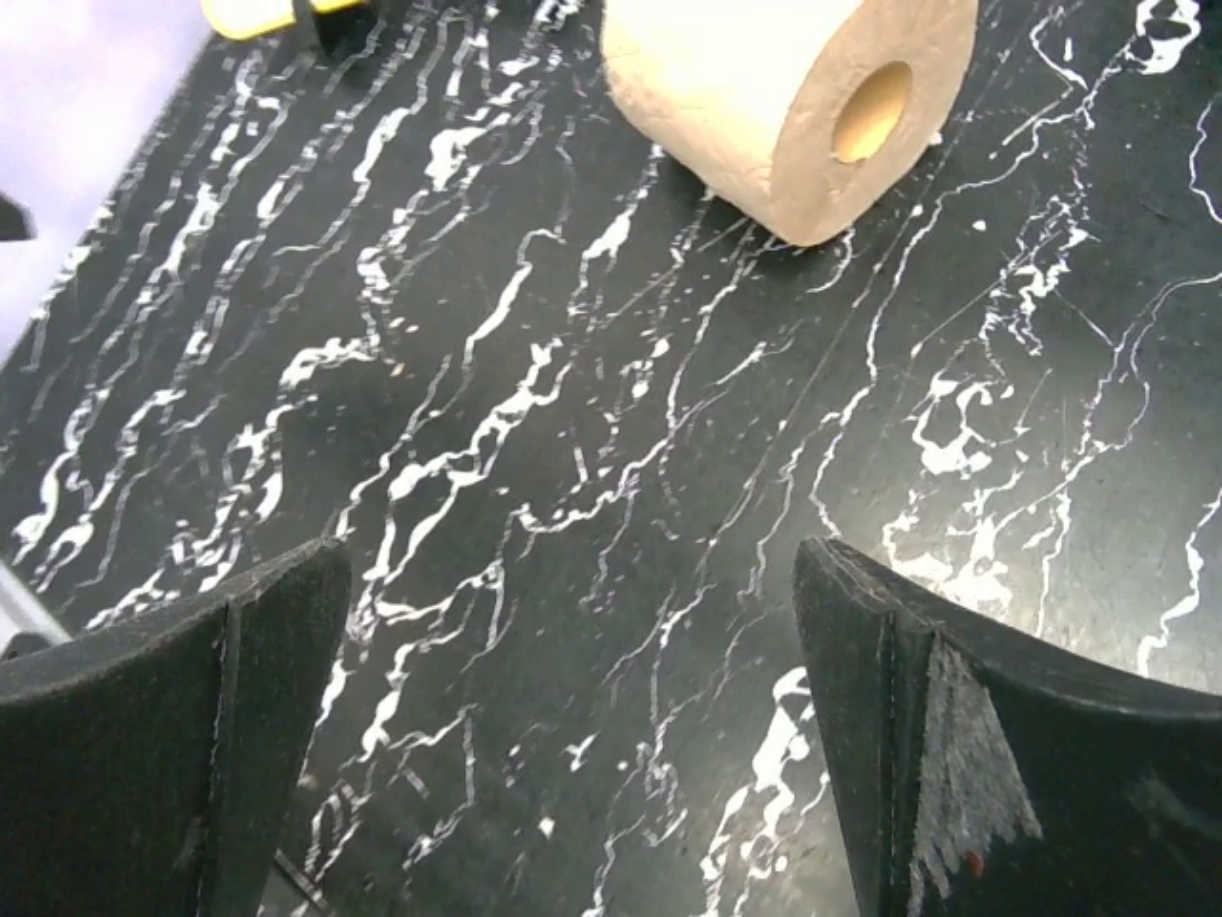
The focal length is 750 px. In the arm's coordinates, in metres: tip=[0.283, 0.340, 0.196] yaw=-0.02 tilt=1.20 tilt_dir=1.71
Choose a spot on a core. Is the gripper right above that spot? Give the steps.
Core: pixel (867, 119)
Spot straight below the gripper: (747, 620)
Gap right in the picture ≈ 0.069 m
Gap up in the picture ≈ 0.186 m
Picture right, in the arm's axes = (cos(yaw), sin(yaw)) = (cos(-0.02), sin(-0.02)) = (1.000, -0.020)
Picture up, in the arm's axes = (-sin(yaw), cos(yaw)) = (0.020, 1.000)
Move = gap right * picture right + gap up * picture up = 0.069 * (1.000, -0.020) + 0.186 * (0.020, 1.000) = (0.073, 0.185) m
Target = tip + move = (0.283, 0.340) + (0.073, 0.185) = (0.356, 0.525) m
Length of the move = sqrt(0.073^2 + 0.185^2) = 0.199 m
Lined up (within 0.02 m)? 0.199 >= 0.02, so no
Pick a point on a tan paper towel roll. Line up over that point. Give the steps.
Tan paper towel roll: pixel (799, 104)
Spot straight below the gripper: (747, 620)
Gap right in the picture ≈ 0.047 m
Gap up in the picture ≈ 0.164 m
Picture right, in the arm's axes = (cos(yaw), sin(yaw)) = (cos(-0.02), sin(-0.02)) = (1.000, -0.020)
Picture up, in the arm's axes = (-sin(yaw), cos(yaw)) = (0.020, 1.000)
Move = gap right * picture right + gap up * picture up = 0.047 * (1.000, -0.020) + 0.164 * (0.020, 1.000) = (0.050, 0.163) m
Target = tip + move = (0.283, 0.340) + (0.050, 0.163) = (0.333, 0.503) m
Length of the move = sqrt(0.050^2 + 0.163^2) = 0.170 m
Lined up already (within 0.02 m)? 0.170 >= 0.02, so no
